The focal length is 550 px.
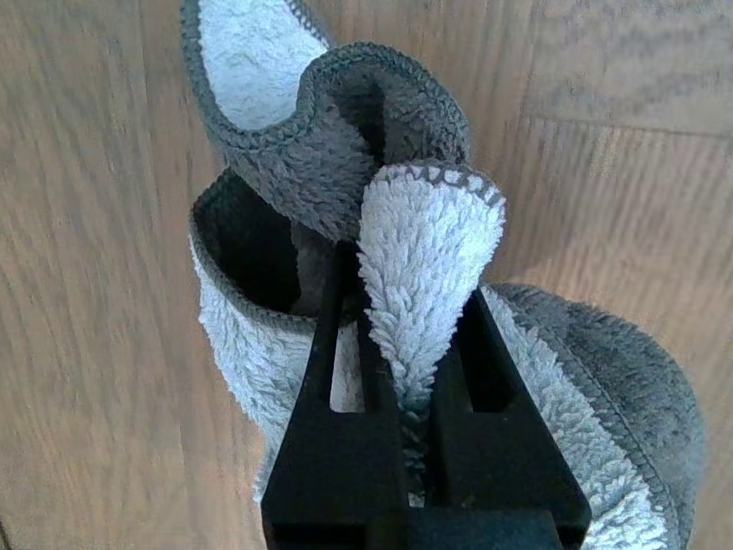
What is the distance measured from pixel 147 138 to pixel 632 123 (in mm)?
153

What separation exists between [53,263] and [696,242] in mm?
229

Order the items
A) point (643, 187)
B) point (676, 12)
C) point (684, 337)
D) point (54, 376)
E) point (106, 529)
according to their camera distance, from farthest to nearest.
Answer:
point (106, 529), point (54, 376), point (684, 337), point (643, 187), point (676, 12)

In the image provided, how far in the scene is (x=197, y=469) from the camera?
0.846ft

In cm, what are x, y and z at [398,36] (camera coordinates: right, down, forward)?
(0.9, -7.1, 16.3)

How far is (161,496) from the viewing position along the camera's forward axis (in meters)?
0.270

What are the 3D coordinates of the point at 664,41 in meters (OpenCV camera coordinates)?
(0.083, -0.065, 0.154)

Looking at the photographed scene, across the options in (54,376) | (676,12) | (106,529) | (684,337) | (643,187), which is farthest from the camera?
(106,529)

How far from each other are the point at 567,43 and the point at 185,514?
0.884ft

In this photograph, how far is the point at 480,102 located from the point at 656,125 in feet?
0.172

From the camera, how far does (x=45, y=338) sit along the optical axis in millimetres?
224

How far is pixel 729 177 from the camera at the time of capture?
171 millimetres

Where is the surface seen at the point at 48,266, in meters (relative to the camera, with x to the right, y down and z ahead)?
(-0.123, -0.003, 0.206)

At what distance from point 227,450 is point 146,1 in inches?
7.36

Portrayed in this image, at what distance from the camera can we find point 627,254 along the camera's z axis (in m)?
0.188

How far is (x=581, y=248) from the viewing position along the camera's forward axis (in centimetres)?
19.0

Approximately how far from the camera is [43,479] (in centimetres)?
26.9

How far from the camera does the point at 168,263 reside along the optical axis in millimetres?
202

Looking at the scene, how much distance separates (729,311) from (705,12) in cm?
10.1

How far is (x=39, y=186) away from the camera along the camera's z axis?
189mm

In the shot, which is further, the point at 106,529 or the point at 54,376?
the point at 106,529

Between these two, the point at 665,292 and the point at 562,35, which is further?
the point at 665,292

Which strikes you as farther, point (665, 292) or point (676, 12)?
point (665, 292)
